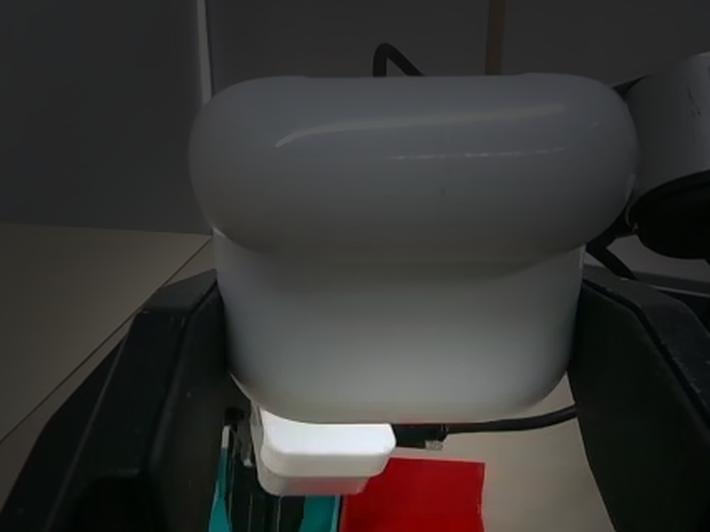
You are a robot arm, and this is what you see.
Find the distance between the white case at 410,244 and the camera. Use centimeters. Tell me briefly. It's about 7.7 cm away.
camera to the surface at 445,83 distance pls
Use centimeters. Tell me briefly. Its depth is about 7.7 cm.
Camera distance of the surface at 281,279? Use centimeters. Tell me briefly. That's 8.4 cm.
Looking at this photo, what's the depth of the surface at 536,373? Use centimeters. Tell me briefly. Depth: 9.2 cm.
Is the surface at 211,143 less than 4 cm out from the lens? no
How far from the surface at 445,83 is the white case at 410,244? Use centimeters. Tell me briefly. It's about 2.0 cm.
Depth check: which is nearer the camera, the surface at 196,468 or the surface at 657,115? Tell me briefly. The surface at 196,468, it seems.
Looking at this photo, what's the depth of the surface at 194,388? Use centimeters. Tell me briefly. It's about 7.5 cm away.
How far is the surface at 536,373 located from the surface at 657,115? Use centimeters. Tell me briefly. Roughly 21.0 cm in a straight line.
